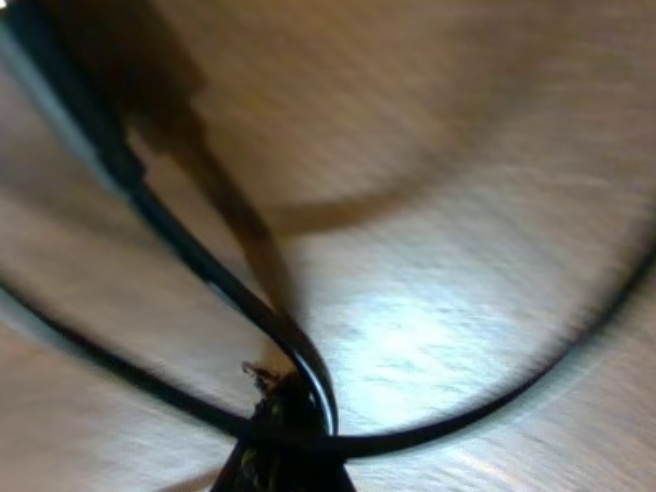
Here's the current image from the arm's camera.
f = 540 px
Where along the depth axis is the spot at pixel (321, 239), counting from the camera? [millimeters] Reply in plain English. The depth of the spot at pixel (321, 239) is 75 mm.
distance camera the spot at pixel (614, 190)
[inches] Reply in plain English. From the lens, the spot at pixel (614, 190) is about 2.9 in away.
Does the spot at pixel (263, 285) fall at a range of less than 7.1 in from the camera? Yes.
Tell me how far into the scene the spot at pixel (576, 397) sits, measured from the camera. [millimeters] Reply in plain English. The estimated depth of the spot at pixel (576, 397) from the camera is 100 mm.
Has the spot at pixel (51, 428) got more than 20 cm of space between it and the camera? No.
